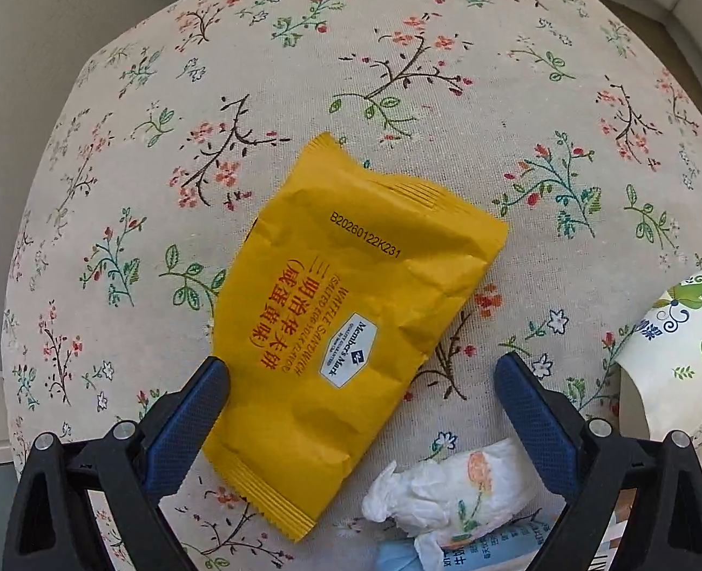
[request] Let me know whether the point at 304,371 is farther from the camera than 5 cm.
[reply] yes
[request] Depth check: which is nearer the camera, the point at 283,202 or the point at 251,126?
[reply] the point at 283,202
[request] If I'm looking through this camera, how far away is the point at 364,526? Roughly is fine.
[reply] 10 cm
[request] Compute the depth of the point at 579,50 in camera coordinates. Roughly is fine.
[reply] 12 cm
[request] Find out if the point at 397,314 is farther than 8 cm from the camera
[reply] yes
